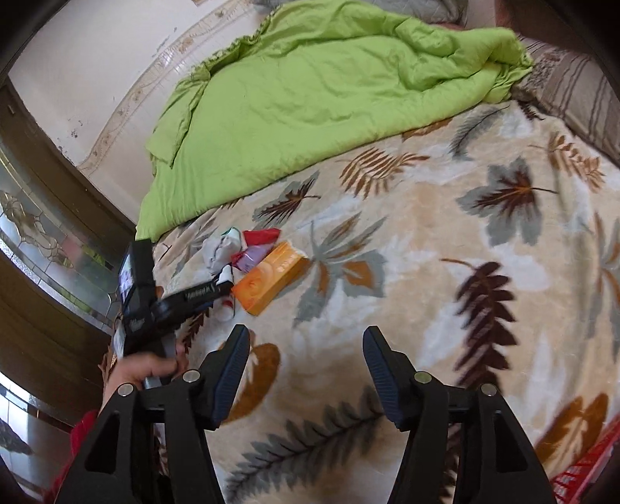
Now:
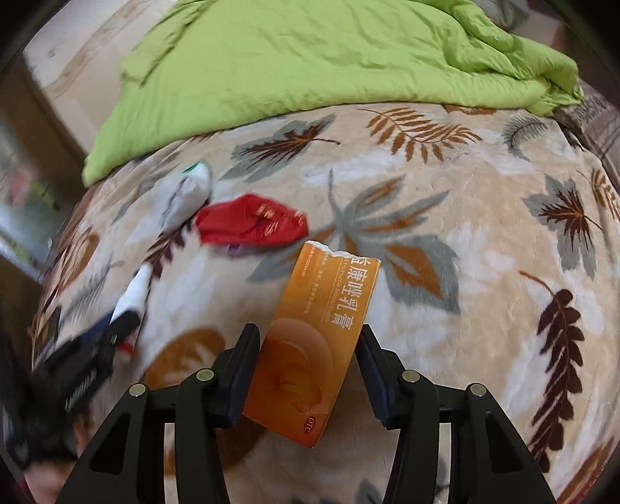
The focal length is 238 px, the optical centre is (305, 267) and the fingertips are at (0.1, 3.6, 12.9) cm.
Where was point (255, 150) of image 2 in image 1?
[268, 212]
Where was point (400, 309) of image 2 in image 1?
[349, 300]
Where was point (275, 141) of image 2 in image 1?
[280, 203]
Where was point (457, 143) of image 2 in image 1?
[397, 174]
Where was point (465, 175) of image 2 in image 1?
[398, 200]
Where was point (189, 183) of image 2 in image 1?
[226, 240]
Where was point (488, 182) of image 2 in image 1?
[415, 198]
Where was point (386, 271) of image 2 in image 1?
[342, 279]
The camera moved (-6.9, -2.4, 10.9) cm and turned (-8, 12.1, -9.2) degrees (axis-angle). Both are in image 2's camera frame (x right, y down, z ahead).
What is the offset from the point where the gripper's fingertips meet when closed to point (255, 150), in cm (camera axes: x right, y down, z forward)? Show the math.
In image 1: (268, 212)
Lens distortion: too large to triangulate
Depth: about 28.0 cm
Right of the camera: about -6.5 cm
Down from the camera: about -15.3 cm
From the fingertips = (right, down, depth) - fingertips = (-6.5, -15.3, 28.0) - (0.1, 3.6, 12.9) = (-6.6, -18.9, 15.1) cm
Would closing now pinch that exact spot? no
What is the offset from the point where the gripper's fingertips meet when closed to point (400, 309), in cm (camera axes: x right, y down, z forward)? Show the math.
In image 1: (349, 300)
Lens distortion: small
Corrected for the turn = (349, 300) rotated by (8, -12.1, 9.2) degrees = (295, 269)
Parallax in x = 295 - 400 = -105 px
Pixels from centre = 295 - 305 = -10 px
Depth = (focal length * move right - pixels from centre * move ahead) / parallax = (238 * (-6.9) - (-10) * 10.9) / (-105) = (-1642.2 - (-109)) / (-105) = -1533.2 / (-105) = 14.6 cm
Right of the camera: about 6.2 cm
Down from the camera: about 2.8 cm
From the fingertips = (right, down, depth) - fingertips = (6.2, 2.8, 14.6) - (0.1, 3.6, 12.9) = (6.1, -0.8, 1.7) cm
Would closing now pinch that exact spot? no
